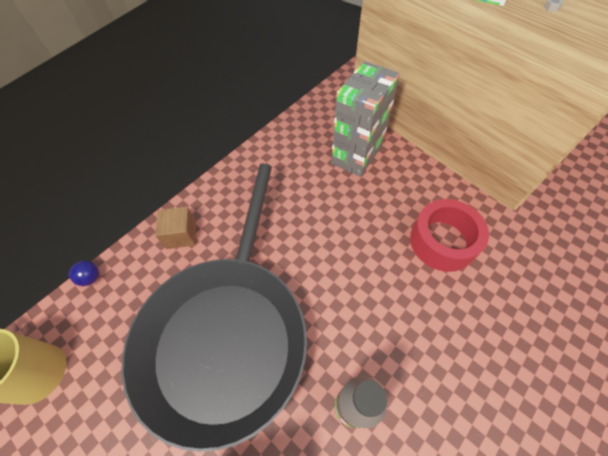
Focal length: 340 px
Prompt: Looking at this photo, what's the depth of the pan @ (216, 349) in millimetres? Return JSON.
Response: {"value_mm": 475}

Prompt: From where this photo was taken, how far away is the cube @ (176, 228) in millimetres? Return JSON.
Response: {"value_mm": 526}

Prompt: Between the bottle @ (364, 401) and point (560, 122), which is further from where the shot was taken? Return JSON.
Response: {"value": "point (560, 122)"}

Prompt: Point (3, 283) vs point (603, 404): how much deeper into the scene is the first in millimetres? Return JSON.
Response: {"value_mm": 1120}

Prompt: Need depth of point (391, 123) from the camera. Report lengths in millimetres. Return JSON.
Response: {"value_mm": 681}

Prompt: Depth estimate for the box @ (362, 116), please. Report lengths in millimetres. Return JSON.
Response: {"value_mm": 516}

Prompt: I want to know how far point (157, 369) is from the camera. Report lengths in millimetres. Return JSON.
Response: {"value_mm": 463}

